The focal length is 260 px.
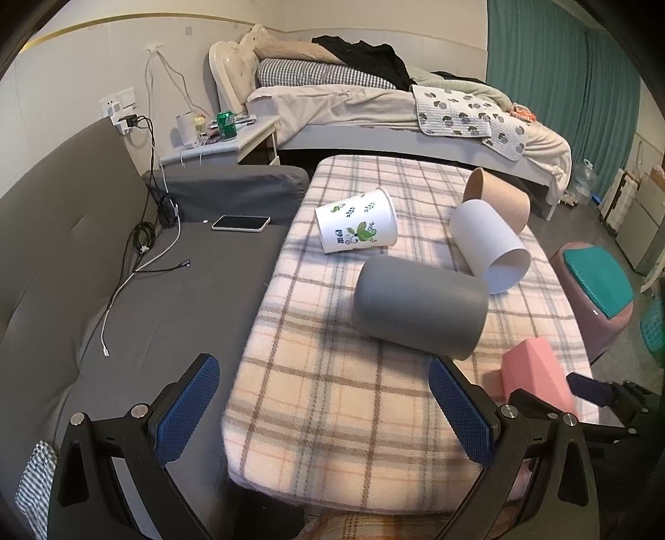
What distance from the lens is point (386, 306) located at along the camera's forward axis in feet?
0.59

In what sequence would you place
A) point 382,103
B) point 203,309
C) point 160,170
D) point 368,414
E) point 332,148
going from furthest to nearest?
point 332,148
point 382,103
point 160,170
point 203,309
point 368,414

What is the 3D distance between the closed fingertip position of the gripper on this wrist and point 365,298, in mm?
68

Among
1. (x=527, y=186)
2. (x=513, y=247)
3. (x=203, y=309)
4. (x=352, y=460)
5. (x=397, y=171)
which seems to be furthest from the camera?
(x=527, y=186)

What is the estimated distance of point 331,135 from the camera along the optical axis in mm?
1155

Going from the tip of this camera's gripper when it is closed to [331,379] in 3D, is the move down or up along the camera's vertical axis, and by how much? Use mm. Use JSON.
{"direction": "down", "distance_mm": 42}

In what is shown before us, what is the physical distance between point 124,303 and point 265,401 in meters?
0.57

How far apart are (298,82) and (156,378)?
1.50 meters

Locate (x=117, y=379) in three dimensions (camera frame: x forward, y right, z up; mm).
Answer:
(385, -435, -201)

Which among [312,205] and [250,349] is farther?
[312,205]

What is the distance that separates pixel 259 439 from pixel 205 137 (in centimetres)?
109.6

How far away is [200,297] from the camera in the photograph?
0.52m

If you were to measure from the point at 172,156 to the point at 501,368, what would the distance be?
1.14 m

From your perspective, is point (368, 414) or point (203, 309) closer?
point (368, 414)

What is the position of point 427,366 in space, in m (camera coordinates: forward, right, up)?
(0.200, 0.091, -0.071)

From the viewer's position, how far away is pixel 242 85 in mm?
1045

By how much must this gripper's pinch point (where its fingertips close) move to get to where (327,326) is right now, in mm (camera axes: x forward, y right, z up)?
(103, 5, -4)

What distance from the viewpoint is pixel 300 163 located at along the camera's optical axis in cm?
143.5

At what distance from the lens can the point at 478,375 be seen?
7.42 inches

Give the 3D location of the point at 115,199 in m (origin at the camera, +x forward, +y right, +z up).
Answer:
(0.515, -0.582, 0.240)

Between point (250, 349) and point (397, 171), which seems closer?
point (250, 349)

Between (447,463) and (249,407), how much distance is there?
0.537ft

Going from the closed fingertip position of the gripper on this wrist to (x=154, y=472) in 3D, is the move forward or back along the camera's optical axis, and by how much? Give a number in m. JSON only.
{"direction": "back", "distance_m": 0.092}

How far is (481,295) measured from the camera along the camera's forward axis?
0.535ft

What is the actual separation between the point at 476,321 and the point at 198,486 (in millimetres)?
427

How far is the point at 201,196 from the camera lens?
672mm

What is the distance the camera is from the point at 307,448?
0.531 ft
